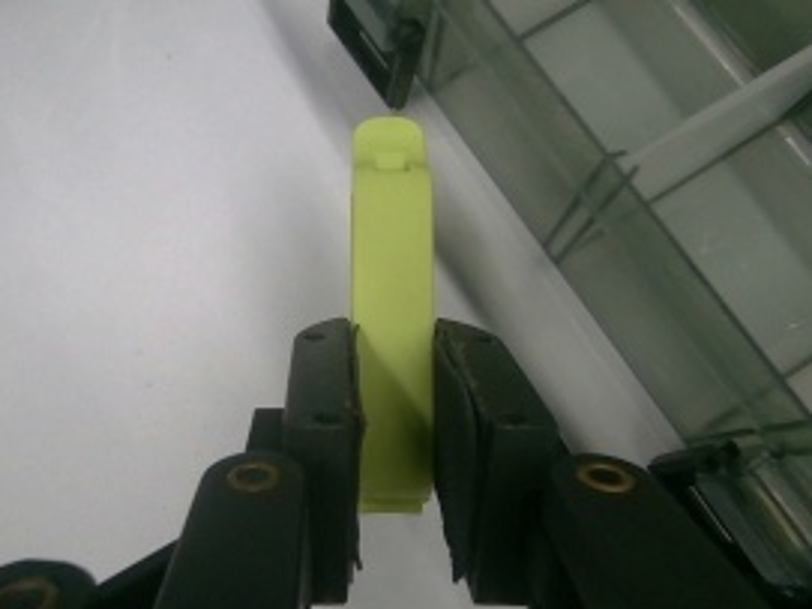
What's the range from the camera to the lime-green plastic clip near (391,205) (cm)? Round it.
11 cm
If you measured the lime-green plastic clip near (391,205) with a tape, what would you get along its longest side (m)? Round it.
0.07 m
